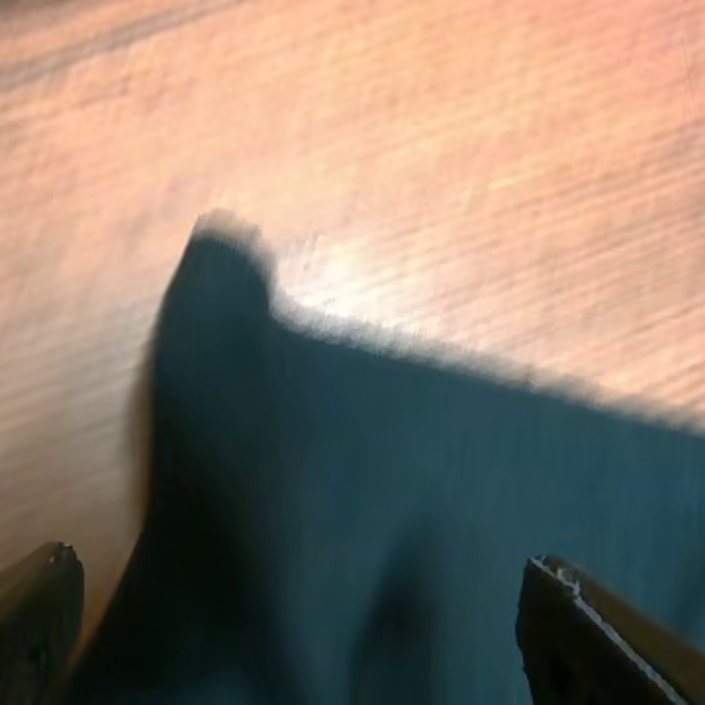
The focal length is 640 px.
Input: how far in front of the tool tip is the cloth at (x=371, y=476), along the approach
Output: about 44 mm
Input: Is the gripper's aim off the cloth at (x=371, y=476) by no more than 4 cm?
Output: yes
